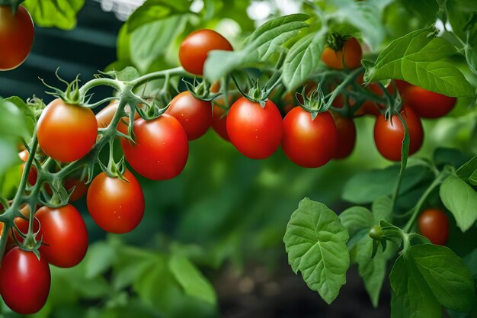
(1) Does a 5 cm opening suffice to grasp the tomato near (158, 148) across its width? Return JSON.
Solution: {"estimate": true}
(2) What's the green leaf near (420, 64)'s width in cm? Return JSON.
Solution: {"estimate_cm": 2.8}
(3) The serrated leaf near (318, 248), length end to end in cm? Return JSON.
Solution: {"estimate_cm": 5.5}
